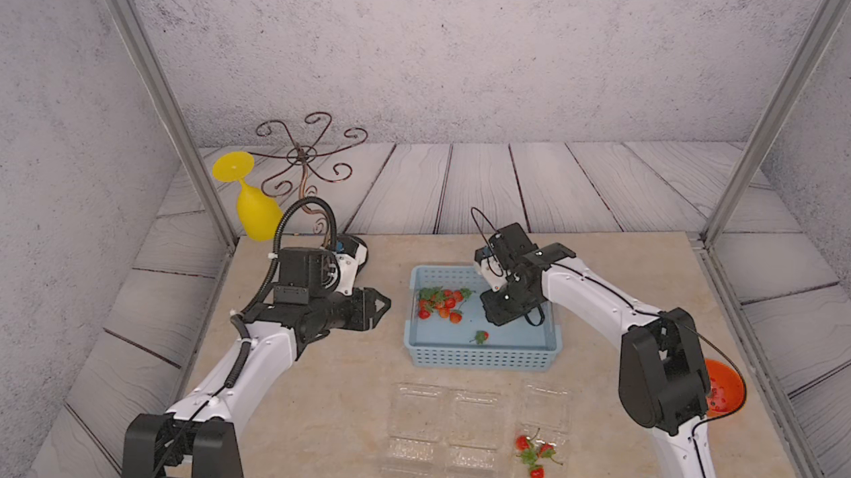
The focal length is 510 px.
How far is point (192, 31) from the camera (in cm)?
89.6
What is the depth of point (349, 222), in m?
1.237
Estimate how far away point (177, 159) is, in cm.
105.3
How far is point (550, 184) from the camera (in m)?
1.157
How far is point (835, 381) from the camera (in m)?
0.890
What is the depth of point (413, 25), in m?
0.898
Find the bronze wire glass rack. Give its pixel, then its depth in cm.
(304, 156), 93.9 cm
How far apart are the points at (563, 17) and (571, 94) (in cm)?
15.1
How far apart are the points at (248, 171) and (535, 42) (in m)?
0.564
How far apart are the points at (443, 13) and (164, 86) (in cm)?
54.0
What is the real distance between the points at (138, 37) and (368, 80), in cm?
39.6
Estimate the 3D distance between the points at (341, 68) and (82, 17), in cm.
40.1
